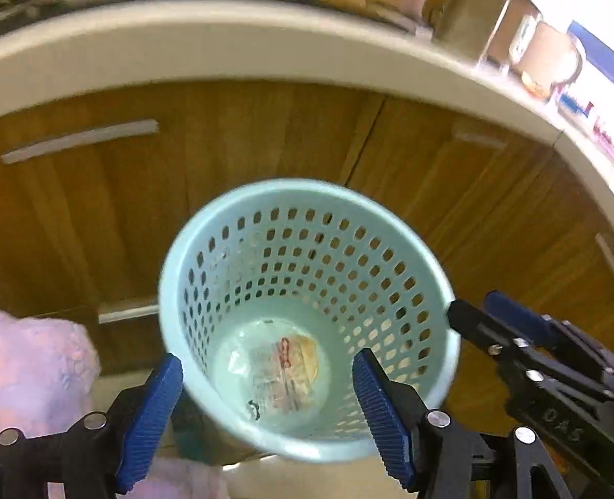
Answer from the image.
quick q: the spot at 141,432 farther from cam than the pale blue bin near 399,245?
=> No
I want to know how far the spot at 277,101 is from the camera.
=> Approx. 10.8 in
Answer this for the image: the spot at 512,306 closer to the camera than the spot at 431,460?
=> No
Depth order question: does the spot at 82,323 come after the spot at 94,185 going away from the camera?
=> Yes
Next, the distance between the spot at 512,306 and the pale blue bin near 399,245.
=> Approx. 6.8 in
From the camera, how far is the spot at 95,340?
=> Approx. 19.0 in
Please estimate how far the spot at 431,460 lies from the spot at 94,185.
=> Approx. 12.9 in
